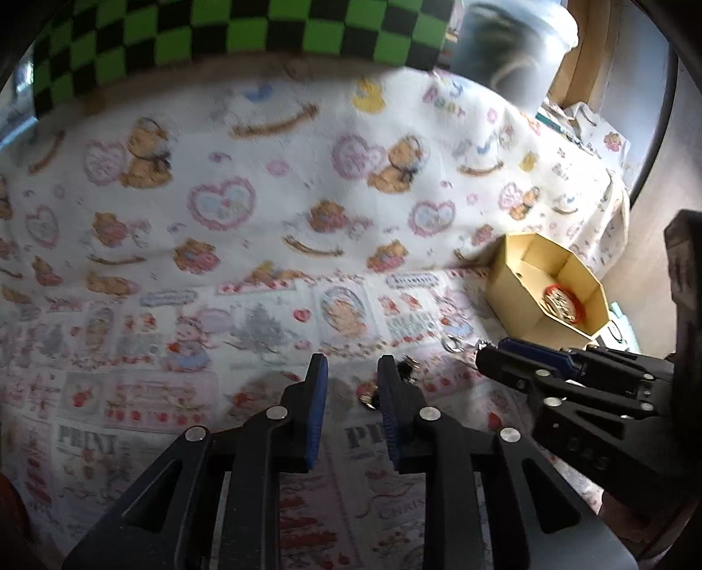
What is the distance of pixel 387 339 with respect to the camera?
0.16 meters

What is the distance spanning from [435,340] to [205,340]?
5.64 inches

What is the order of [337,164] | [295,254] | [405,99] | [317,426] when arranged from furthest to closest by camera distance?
[295,254] → [337,164] → [405,99] → [317,426]

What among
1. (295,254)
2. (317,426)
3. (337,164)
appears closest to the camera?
(317,426)

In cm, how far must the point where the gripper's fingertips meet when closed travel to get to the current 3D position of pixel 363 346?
2.9

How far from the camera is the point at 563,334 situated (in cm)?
14.7

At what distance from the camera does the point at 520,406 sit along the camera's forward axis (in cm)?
14.2

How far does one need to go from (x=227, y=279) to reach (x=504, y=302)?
204 mm

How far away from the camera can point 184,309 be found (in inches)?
5.78

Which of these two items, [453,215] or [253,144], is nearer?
[253,144]

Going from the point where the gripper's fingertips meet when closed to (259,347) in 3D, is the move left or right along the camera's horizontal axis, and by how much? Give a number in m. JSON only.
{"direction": "left", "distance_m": 0.050}

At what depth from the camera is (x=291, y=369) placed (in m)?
0.14

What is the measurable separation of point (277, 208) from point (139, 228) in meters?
0.08

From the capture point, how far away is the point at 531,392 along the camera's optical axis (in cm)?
9.3

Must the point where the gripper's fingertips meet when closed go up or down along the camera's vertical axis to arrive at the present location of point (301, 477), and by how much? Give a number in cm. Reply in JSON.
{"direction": "down", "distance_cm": 5.1}

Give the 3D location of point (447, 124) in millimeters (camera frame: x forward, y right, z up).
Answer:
(120, 54, 92)

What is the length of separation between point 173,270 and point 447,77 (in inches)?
7.77

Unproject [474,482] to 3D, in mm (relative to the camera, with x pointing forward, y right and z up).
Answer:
(48, 31, -46)

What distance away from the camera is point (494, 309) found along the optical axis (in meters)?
0.20

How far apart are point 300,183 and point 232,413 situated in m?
0.12

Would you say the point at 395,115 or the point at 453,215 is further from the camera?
the point at 453,215

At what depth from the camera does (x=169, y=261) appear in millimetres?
140

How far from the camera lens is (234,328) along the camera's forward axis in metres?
0.15

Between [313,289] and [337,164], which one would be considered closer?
[337,164]

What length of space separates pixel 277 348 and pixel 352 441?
0.214ft

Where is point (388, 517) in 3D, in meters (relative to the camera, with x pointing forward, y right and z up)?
(0.094, 0.019, -0.107)

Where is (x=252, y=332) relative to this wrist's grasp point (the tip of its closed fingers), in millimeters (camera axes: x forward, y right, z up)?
(19, -56, 12)
